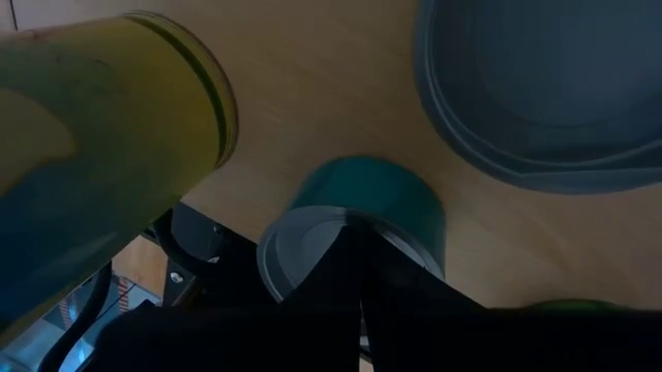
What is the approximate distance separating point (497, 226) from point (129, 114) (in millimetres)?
123

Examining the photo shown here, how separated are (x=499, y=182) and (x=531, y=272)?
0.041 meters

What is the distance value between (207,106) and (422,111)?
0.244ft

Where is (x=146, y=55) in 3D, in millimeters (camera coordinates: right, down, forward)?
(-59, -42, 105)

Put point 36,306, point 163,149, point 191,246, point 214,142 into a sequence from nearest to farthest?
point 36,306, point 163,149, point 214,142, point 191,246

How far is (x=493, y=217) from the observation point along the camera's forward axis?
4.58 inches

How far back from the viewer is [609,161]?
8.8cm

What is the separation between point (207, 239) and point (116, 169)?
11.8cm

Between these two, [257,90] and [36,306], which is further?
[257,90]

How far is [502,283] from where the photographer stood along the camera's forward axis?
0.430 feet

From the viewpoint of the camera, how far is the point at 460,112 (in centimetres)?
10.0

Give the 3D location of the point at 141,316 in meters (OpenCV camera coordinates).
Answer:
(-0.020, 0.013, 0.035)

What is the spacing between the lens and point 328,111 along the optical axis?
11.7 centimetres

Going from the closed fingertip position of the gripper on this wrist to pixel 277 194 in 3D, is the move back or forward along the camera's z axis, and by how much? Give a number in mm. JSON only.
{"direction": "forward", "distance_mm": 41}

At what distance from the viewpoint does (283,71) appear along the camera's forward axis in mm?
115

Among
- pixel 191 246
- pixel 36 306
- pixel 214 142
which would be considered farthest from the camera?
pixel 191 246

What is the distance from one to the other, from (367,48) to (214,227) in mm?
141

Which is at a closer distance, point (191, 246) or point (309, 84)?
point (309, 84)

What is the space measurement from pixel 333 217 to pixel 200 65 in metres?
0.072

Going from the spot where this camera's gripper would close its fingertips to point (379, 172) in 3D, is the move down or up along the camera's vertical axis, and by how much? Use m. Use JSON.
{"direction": "up", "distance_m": 0.025}

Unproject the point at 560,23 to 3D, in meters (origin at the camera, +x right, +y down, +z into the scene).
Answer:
(0.056, -0.041, 0.082)

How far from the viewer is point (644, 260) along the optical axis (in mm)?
108

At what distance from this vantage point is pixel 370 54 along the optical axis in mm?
101

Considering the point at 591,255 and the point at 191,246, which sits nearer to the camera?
the point at 591,255

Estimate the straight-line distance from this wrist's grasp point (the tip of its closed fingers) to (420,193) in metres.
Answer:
0.027

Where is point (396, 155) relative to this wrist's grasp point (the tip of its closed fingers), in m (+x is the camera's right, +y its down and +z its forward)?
(0.012, -0.031, 0.009)

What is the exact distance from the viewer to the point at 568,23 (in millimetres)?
81
